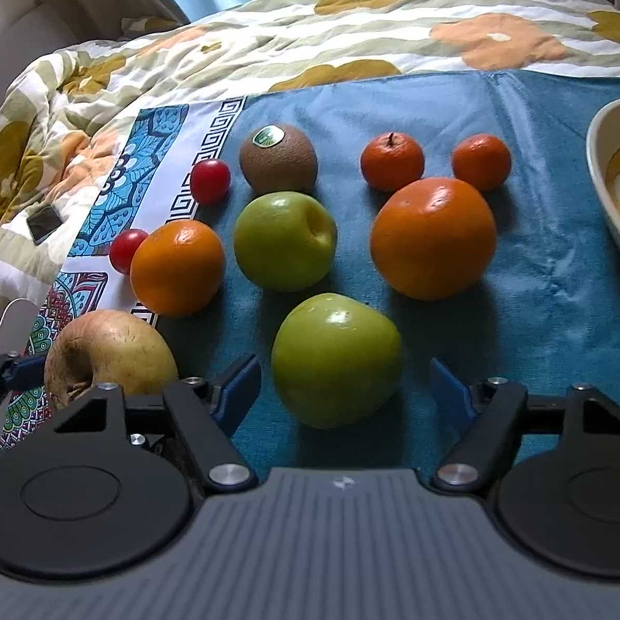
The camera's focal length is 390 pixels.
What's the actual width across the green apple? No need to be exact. Roughly 5 cm
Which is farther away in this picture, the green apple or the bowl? The bowl
